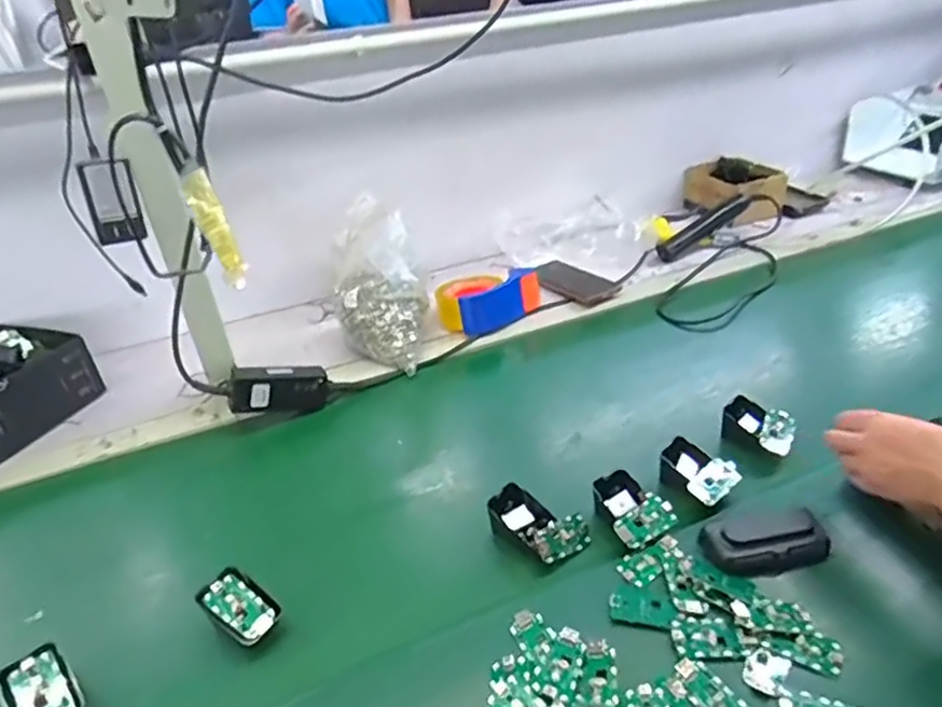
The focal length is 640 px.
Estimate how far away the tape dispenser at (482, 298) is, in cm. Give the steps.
Opposite edges: (438, 312), (541, 294)
Real size ≈ 15.9 cm
Apparent size = √((541 - 438)² + (312 - 294)²) = 105 px
Depth = focal length · real size / apparent size = 640 · 15.9 / 105 = 96.9 cm
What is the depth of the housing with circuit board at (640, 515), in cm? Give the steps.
Opposite edges: (601, 476), (657, 539)
Real size ≈ 8.1 cm
Apparent size = √((657 - 601)² + (539 - 476)²) = 84 px
Depth = focal length · real size / apparent size = 640 · 8.1 / 84 = 61.7 cm
